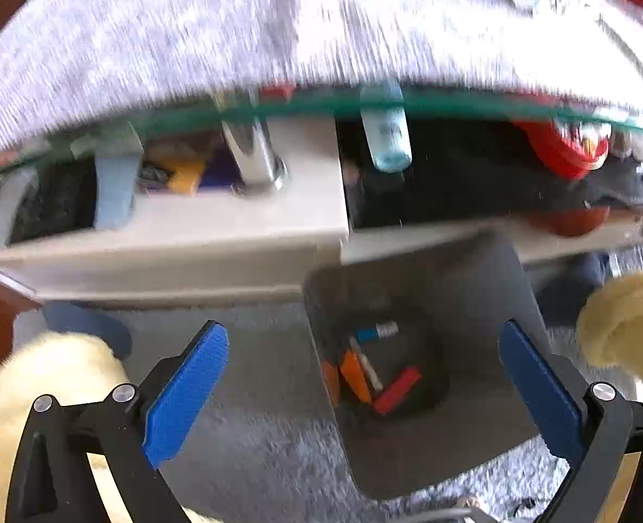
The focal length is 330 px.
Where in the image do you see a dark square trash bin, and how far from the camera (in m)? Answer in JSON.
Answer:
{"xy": [451, 303], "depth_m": 0.255}

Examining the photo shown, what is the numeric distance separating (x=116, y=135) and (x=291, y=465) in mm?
445

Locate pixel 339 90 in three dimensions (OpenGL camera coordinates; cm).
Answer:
(0.6, 7.3, -13.1)

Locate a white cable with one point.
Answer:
[408, 521]

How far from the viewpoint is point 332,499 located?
0.388 metres

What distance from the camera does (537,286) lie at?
1.564 feet

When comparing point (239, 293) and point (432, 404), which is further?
point (239, 293)

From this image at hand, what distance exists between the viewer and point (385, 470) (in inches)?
8.35

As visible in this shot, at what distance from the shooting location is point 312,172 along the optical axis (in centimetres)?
30.5

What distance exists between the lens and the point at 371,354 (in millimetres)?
244

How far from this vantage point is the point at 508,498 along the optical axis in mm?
366

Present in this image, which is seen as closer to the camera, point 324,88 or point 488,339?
point 324,88

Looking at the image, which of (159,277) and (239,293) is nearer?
(159,277)

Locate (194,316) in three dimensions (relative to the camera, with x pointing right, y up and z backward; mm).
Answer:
(-195, -85, -481)

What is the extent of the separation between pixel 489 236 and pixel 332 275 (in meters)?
0.147

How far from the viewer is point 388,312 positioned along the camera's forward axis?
25.4 centimetres

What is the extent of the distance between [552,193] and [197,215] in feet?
1.232

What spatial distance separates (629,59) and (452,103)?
232 mm

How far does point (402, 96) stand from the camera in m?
0.132
